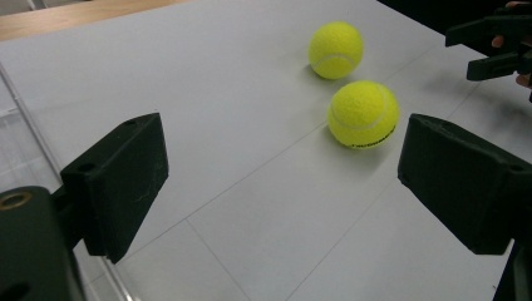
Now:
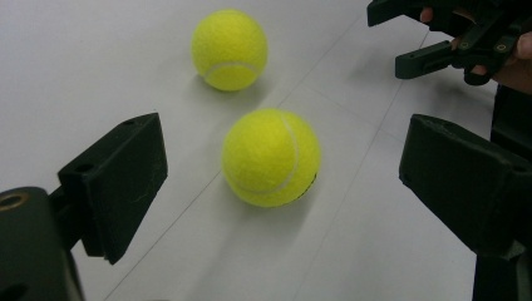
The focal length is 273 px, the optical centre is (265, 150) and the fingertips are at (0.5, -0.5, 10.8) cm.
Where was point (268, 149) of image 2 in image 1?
[367, 99]
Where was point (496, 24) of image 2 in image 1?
out of view
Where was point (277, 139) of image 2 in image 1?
[374, 94]
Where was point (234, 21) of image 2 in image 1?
[345, 28]
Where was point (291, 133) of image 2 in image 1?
[383, 93]
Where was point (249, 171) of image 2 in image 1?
[352, 111]
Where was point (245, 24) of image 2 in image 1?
[352, 31]
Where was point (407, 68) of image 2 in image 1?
[477, 71]
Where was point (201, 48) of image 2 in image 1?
[319, 43]
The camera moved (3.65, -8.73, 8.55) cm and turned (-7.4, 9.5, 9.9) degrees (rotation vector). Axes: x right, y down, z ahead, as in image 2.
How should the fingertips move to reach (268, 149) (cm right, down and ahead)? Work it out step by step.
Same point in image 1: (367, 99)
Lens distortion: small
With the camera's turn undone = (367, 99) rotated by (7.4, -9.5, -9.9) degrees = (308, 52)
Shift in y = 52 − 149 = -97 px
Pixels from centre = 52 − 150 = -98 px
Depth = (focal length × move down − pixels from centre × move ahead) / shift = (273 × (-8.73) − (-98) × 8.55) / (-97) = (-2383.29 − (-837.9)) / (-97) = -1545.39 / (-97) = 15.9 cm
Right of the camera = (x − centre x) × depth / focal length = (268 − 265) × 15.9 / 273 = 0.2 cm
Down from the camera = (y − centre y) × depth / focal length = (149 − 150) × 15.9 / 273 = -0.1 cm
Offset = (right, down, depth) − fingertips = (0.2, -0.1, 15.9) − (0.5, -0.5, 10.8) = (-0.3, 0.4, 5.1) cm
Would the fingertips close on that exact spot? no
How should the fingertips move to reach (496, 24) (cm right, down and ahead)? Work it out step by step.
Same point in image 1: out of view, so can't triangulate
Depth by eye ≈ 21.3 cm
Right of the camera = (x − centre x) × depth / focal length = (496 − 265) × 21.3 / 273 = 18.0 cm
Down from the camera = (y − centre y) × depth / focal length = (24 − 150) × 21.3 / 273 = -9.8 cm
Offset = (right, down, depth) − fingertips = (18.0, -9.8, 21.3) − (0.5, -0.5, 10.8) = (17.5, -9.3, 10.5) cm
Would the fingertips close on that exact spot? no
